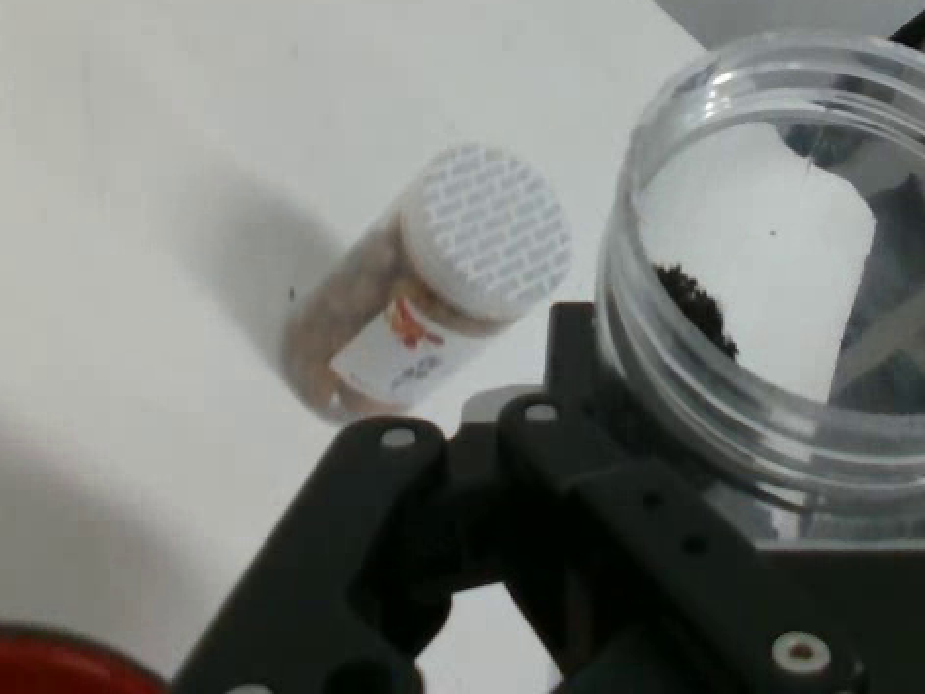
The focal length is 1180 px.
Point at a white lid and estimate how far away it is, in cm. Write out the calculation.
Position in the image: (486, 238)
Opposite edges: (425, 170), (547, 292)
Apparent span = √((547 - 425)² + (292 - 170)²) = 173 px
Real span ≈ 6.1 cm
Distance from the camera = focal length × real span / apparent span = 1180 × 6.1 / 173 = 41.6 cm
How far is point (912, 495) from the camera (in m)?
0.150
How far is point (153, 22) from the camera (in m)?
0.527
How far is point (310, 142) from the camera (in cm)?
54.7
